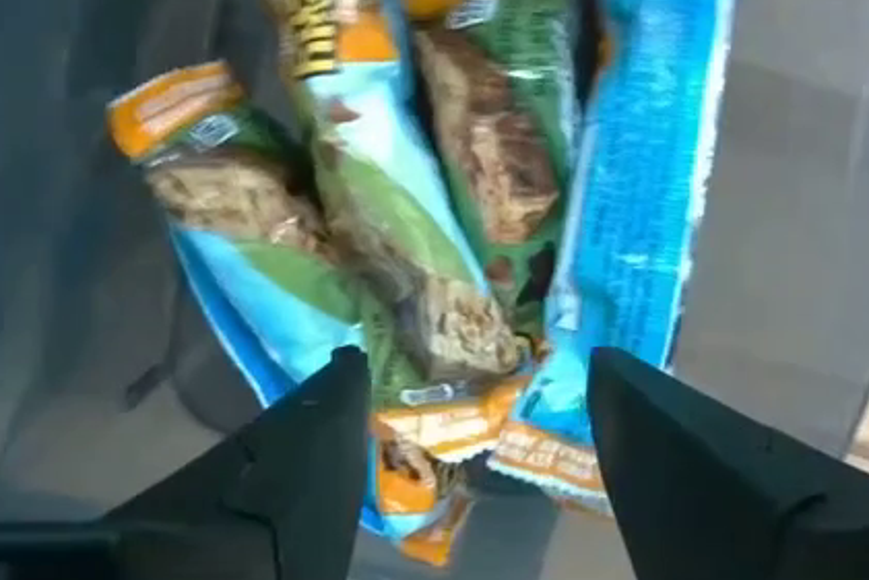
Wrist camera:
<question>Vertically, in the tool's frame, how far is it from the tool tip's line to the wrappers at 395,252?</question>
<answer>Up 0.9 cm</answer>
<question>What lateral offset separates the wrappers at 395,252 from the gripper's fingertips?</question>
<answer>Left 1.8 cm</answer>
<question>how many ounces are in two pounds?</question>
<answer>there are 32 ounces in two pounds.</answer>
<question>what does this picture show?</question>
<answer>it shows several wrapped snack bars in blue, green and orange packaging, seen between the dark jaws of a gripper.</answer>
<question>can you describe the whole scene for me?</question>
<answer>a handful of snack bars in colorful wrappers are piled together on a grayish surface, some with pictures of chunky brown bars on them. two black gripper jaws reach in from the bottom corners. the image is a bit blurry.</answer>
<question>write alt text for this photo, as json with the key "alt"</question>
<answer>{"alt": "blurry close-up of wrapped snack bars in blue, green and orange packaging, with black gripper jaws in the foreground"}</answer>
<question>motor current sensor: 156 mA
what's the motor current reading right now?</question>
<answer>the motor current is 156 mA.</answer>
